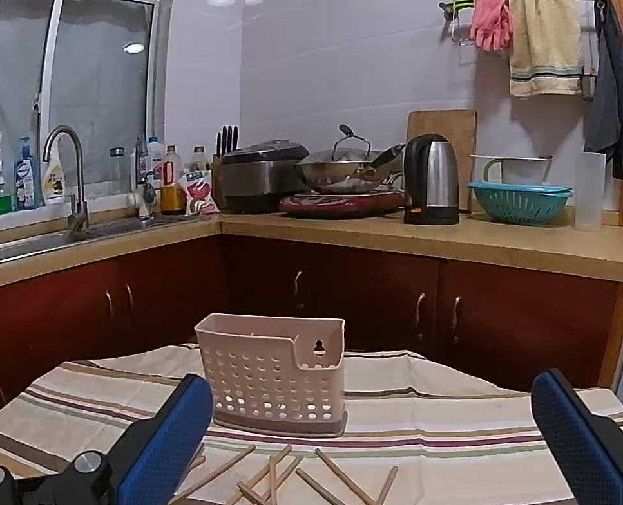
> Depth check: is the spot at x=423, y=99 in front of the spot at x=268, y=25 from the camera's point of view? Answer yes or no.
Yes
> what is distance of the spot at x=125, y=151 to the camera
No need to be exact. Spell it out.
Five feet
> From this vantage point, how far off is the spot at x=471, y=156? No need to be exact. Spell it out.
Four feet
> Is it more than 2 feet from the camera to the spot at x=44, y=228? Answer yes or no.
Yes
> Which is further off, the spot at x=560, y=493 or the spot at x=288, y=26?
The spot at x=288, y=26
